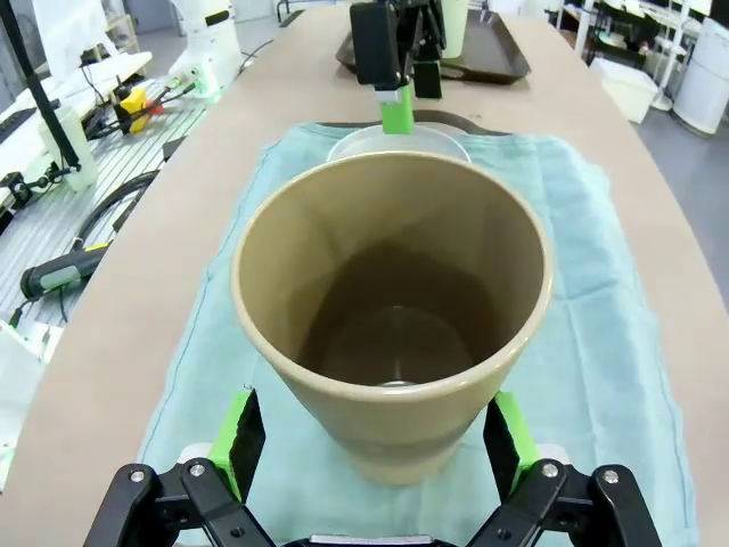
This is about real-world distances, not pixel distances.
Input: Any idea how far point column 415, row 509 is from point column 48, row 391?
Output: 28.9 cm
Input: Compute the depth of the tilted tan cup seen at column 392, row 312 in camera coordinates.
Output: 16.6 cm
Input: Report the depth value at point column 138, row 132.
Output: 77.2 cm
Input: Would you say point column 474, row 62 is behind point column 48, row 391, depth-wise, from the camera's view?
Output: yes
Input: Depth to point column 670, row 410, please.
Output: 22.9 cm
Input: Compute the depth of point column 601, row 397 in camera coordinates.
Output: 22.4 cm
